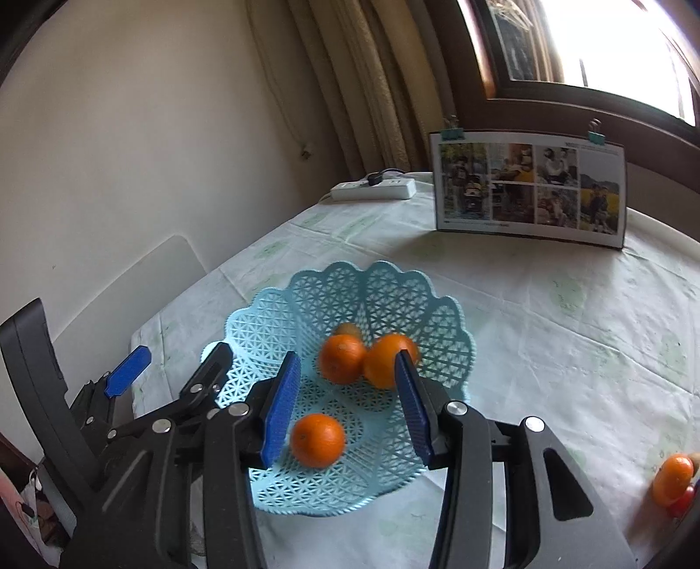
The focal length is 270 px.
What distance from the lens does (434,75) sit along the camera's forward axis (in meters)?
0.583

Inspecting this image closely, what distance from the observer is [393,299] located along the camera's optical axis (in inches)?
9.42

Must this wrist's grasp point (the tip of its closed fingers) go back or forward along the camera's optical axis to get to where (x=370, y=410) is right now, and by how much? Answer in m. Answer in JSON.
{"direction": "forward", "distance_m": 0.063}

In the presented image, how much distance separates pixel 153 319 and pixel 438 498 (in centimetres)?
53.4

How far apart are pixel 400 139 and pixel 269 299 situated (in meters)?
0.676

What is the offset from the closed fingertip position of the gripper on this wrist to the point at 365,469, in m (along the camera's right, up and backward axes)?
(0.011, -0.079, -0.014)

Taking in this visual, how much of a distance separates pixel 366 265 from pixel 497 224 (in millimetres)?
192

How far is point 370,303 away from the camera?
0.831 ft

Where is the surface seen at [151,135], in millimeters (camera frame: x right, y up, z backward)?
(-551, 431, -509)

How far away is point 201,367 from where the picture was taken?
0.136 m

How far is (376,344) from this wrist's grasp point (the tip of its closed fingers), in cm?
7.4

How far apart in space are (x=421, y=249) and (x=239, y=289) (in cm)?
28.1

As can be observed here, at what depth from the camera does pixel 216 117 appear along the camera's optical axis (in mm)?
610

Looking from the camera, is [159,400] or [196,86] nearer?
[159,400]

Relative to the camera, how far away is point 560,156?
234 mm

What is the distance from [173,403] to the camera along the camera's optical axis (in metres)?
0.108

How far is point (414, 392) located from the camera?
3.31 inches

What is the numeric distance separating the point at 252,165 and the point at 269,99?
0.235 meters

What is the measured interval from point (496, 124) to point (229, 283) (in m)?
0.803

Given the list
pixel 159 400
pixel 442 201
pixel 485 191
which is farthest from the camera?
pixel 442 201

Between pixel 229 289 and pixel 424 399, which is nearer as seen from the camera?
pixel 424 399

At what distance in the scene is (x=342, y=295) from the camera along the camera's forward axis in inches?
10.47

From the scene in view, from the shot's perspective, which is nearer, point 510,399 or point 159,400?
point 510,399

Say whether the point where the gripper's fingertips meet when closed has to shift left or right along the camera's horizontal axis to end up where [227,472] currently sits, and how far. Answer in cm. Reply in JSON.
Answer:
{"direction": "left", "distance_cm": 3.0}

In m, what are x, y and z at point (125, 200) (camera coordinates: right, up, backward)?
(-0.624, 0.247, -0.530)

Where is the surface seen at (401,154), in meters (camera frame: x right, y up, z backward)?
(0.162, 0.403, -0.728)

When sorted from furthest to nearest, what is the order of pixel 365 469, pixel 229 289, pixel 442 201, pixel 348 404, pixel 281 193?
pixel 281 193 → pixel 229 289 → pixel 442 201 → pixel 348 404 → pixel 365 469
